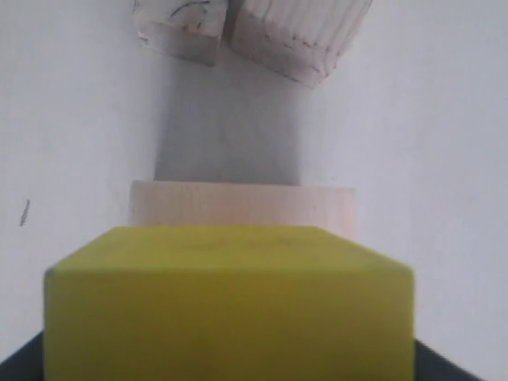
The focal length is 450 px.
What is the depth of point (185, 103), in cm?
23.8
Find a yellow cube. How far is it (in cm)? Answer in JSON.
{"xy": [235, 332], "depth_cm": 7.0}
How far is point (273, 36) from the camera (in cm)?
20.0
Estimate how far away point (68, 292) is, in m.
0.07
